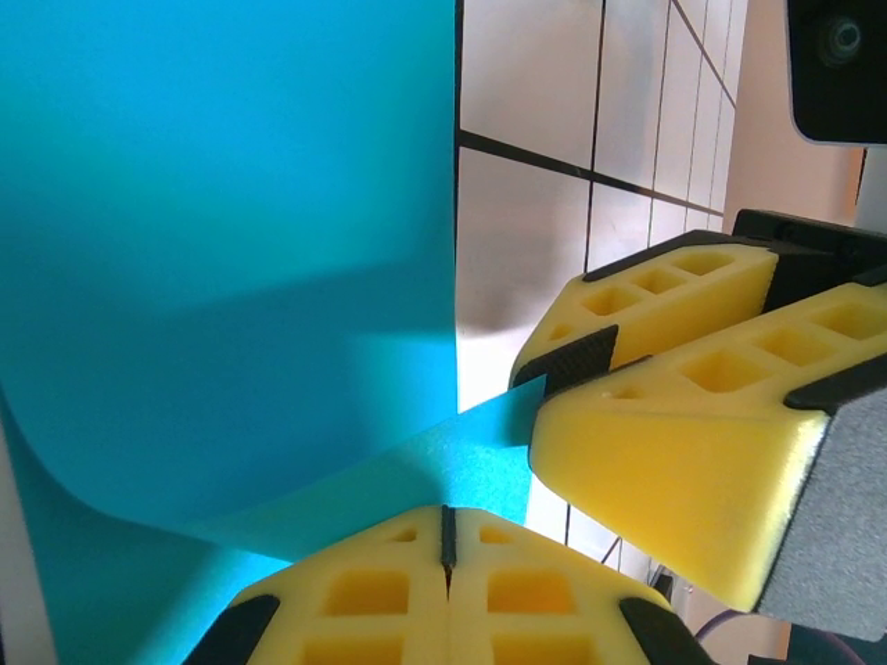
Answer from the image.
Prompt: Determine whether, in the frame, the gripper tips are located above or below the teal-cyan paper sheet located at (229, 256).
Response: below

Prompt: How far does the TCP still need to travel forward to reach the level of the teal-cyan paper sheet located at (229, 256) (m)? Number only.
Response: 0.012

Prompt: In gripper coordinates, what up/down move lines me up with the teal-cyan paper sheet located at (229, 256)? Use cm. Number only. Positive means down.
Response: -4.6

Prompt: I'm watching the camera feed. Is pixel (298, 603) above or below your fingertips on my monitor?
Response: below

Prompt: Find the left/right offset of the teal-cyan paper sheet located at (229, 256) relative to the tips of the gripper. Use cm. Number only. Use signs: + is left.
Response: +3.4

